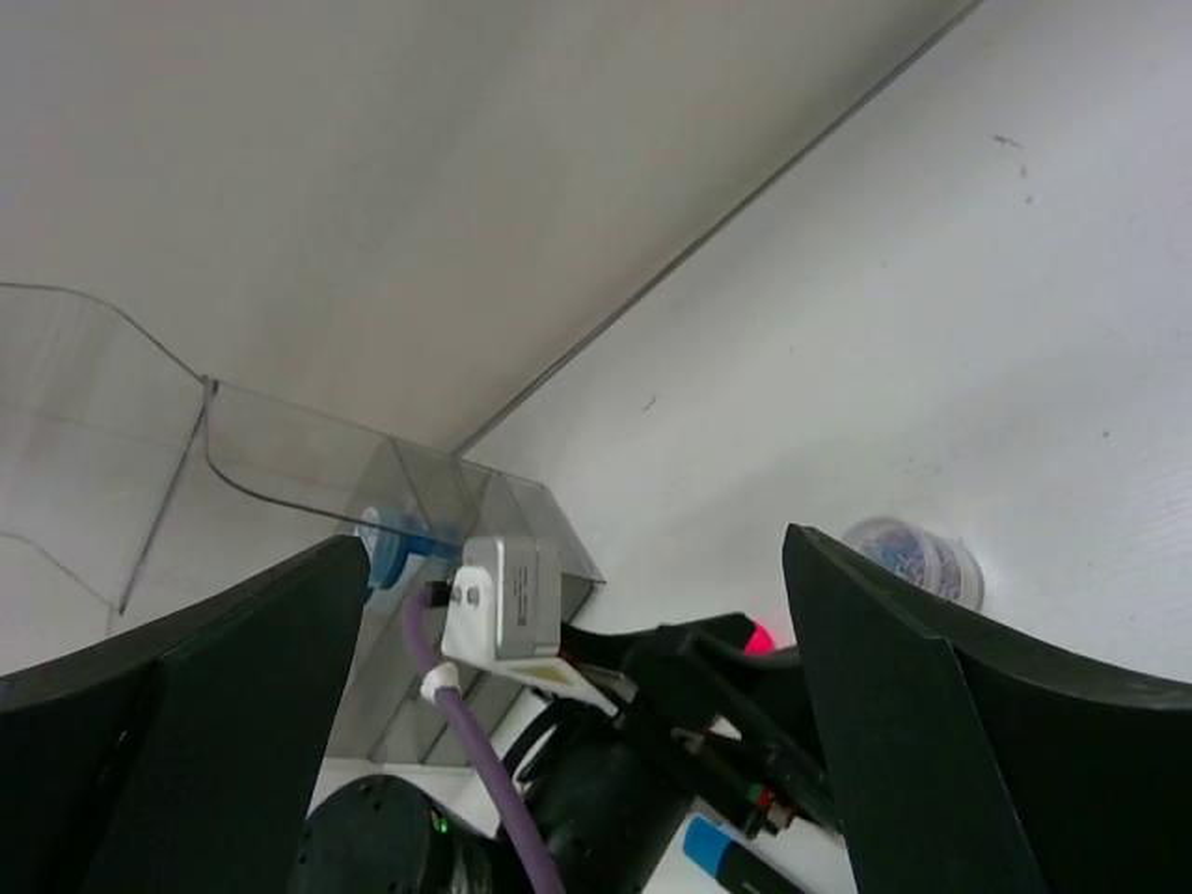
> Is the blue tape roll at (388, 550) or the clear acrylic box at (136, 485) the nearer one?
blue tape roll
